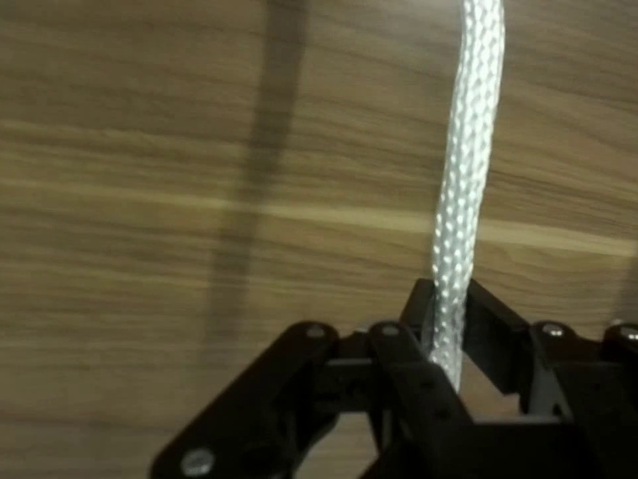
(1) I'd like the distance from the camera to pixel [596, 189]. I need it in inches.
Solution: 11.2
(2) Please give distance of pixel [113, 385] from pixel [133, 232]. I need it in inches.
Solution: 2.8
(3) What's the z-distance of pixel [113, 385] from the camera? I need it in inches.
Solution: 8.8
